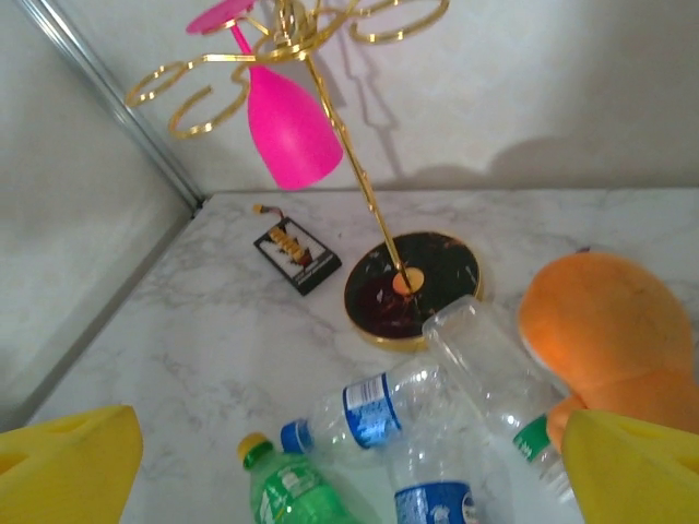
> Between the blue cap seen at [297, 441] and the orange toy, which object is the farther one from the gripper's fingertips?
the blue cap
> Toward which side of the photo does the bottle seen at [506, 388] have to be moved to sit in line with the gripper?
left
